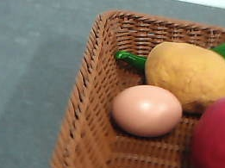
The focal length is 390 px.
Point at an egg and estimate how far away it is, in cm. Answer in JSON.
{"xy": [146, 110], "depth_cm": 31.2}
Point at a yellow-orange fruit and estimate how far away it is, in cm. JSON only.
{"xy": [192, 75], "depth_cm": 34.5}
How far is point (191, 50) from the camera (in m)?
0.36
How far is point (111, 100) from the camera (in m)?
0.35
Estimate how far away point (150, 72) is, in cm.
36.3
